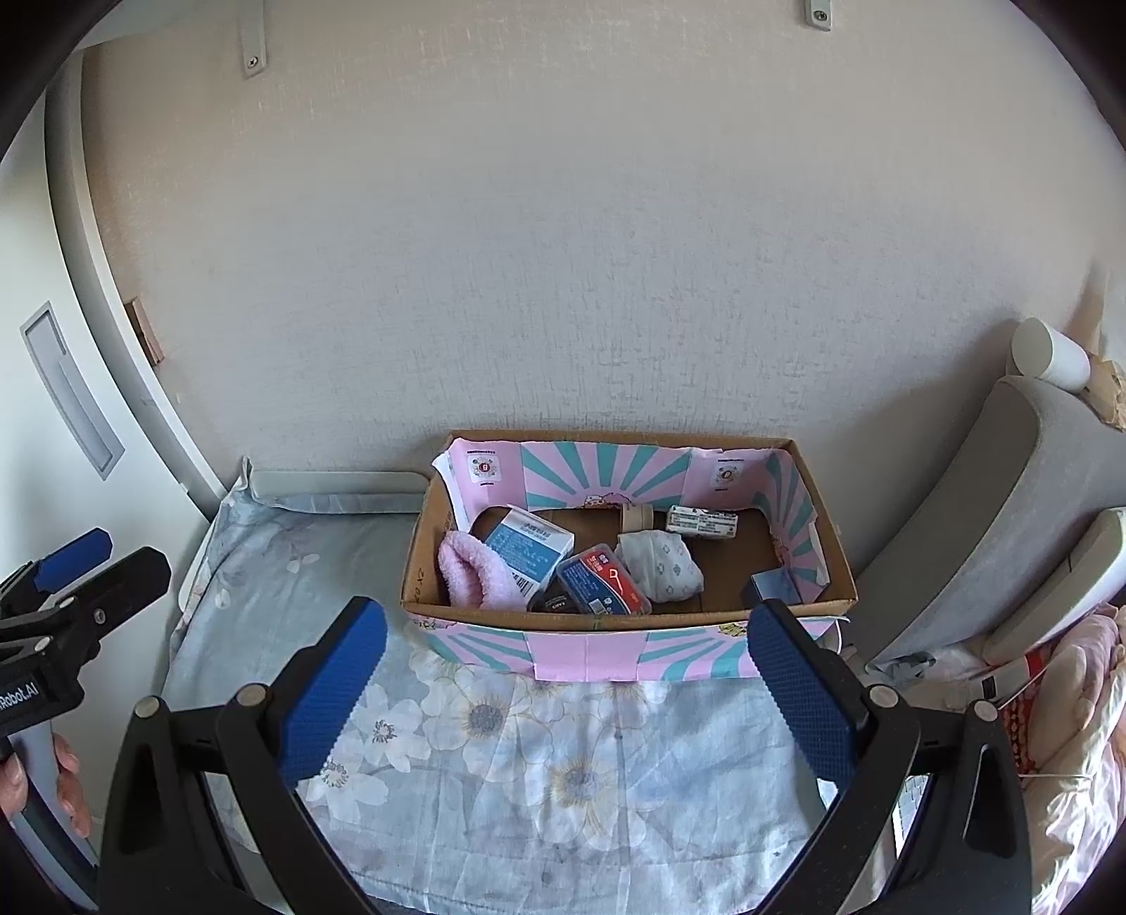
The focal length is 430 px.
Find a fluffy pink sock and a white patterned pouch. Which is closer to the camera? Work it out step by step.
Fluffy pink sock: at (470, 572), depth: about 30.0 cm
White patterned pouch: at (661, 558), depth: about 34.5 cm
Depths: 30.0 < 34.5
Closer to the camera: fluffy pink sock
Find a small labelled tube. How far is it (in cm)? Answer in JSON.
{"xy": [701, 521], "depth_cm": 36.7}
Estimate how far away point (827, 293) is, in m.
0.270
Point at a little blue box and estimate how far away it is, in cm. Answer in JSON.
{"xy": [771, 585], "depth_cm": 32.5}
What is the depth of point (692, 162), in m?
0.219
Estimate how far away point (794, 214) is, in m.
0.233
